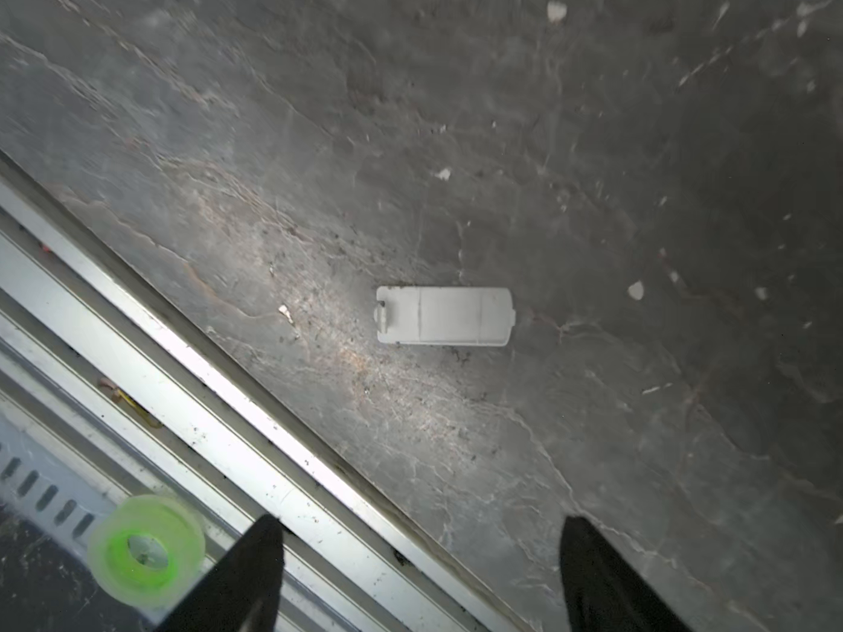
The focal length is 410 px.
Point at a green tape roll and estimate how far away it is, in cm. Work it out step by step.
Position in the image: (145, 547)
Edge pixels: (105, 590), (194, 512)
Apparent size = √((194 - 105)² + (590 - 512)²) = 118 px
Real size ≈ 5.5 cm
Depth = focal length · real size / apparent size = 410 · 5.5 / 118 = 19.1 cm
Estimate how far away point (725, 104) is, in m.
0.166
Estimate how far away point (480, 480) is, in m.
0.201
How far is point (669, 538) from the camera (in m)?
0.206
